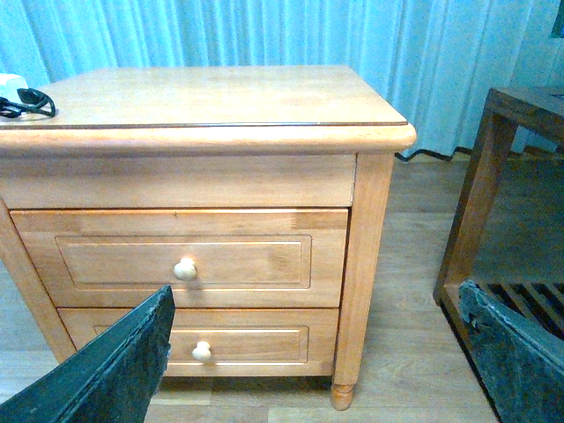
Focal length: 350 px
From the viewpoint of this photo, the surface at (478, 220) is 26.9 inches away.
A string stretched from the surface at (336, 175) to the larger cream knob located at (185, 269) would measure 7.8 inches.
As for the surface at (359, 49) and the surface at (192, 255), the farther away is the surface at (359, 49).
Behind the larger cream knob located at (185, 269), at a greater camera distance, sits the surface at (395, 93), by 39.4 inches.
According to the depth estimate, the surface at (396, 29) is 50.0 inches from the camera.
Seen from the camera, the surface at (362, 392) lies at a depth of 24.5 inches.
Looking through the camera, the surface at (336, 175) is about 13.9 inches away.
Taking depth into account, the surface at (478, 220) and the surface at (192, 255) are 22.1 inches apart.
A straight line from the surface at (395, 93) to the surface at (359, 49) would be 9.1 inches long.
